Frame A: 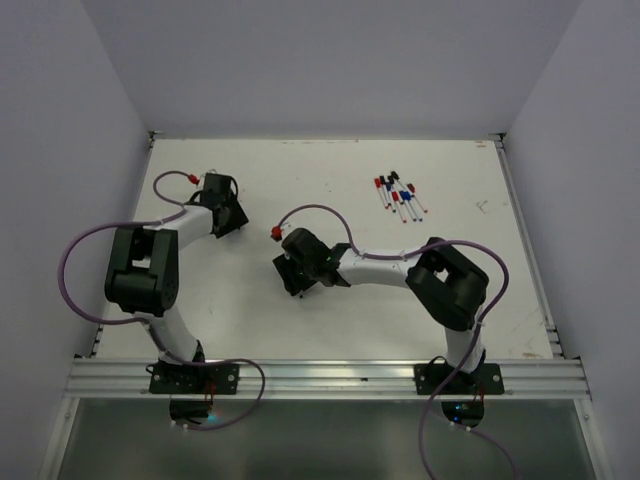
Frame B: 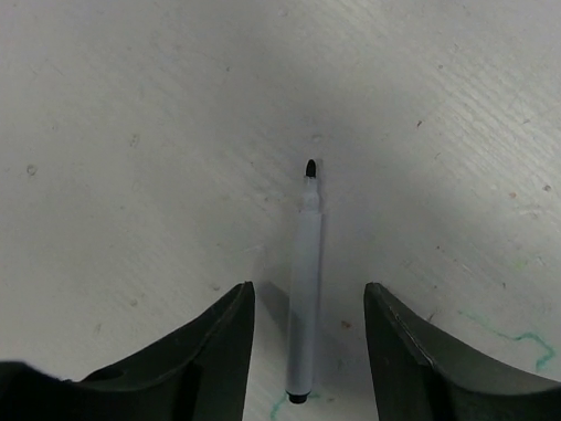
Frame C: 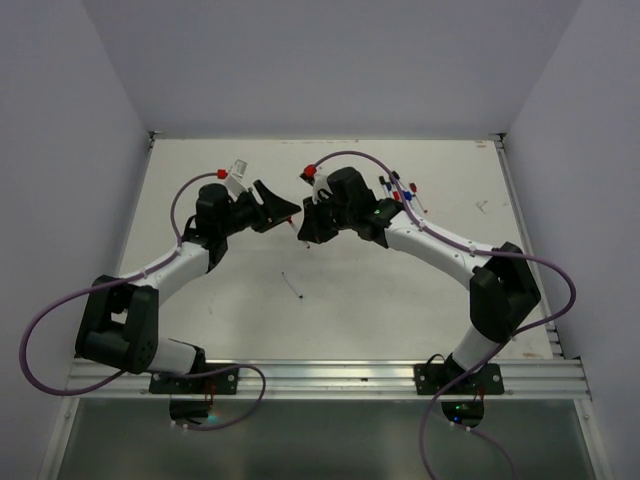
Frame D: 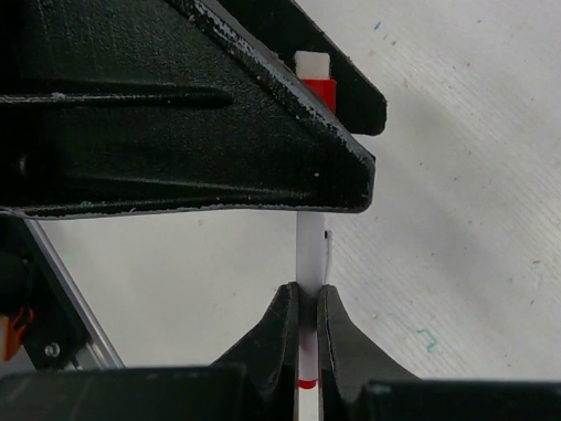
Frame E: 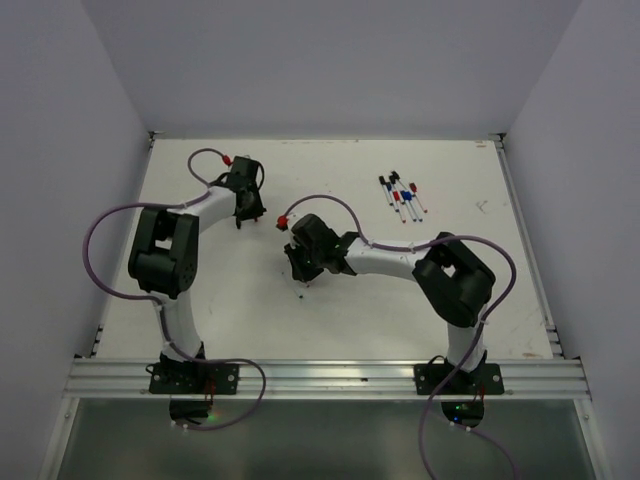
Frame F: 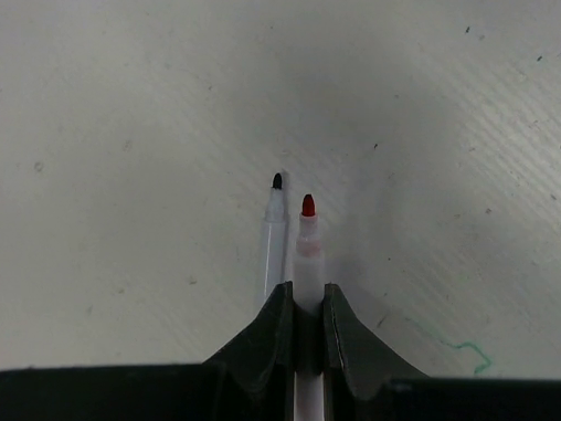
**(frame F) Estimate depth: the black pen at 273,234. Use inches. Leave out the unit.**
6.6

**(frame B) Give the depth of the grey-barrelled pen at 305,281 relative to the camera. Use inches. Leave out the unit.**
6.1

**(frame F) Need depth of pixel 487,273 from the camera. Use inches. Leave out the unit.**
5.8

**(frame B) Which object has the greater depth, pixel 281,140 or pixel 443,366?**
pixel 281,140

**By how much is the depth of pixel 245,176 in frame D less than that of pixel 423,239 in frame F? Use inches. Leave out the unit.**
2.3

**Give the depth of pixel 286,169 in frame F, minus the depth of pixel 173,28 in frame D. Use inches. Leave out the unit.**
3.1

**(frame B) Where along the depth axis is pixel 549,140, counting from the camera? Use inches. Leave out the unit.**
5.0

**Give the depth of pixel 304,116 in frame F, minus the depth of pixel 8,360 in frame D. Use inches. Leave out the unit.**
-11.5

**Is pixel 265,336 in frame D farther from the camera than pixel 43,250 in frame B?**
no

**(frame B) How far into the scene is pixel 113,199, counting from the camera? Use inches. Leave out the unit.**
6.7

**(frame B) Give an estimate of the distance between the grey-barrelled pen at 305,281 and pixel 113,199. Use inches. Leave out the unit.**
3.1

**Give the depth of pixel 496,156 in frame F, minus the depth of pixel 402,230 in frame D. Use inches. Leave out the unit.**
-5.7

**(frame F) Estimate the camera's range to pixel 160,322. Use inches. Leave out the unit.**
7.6

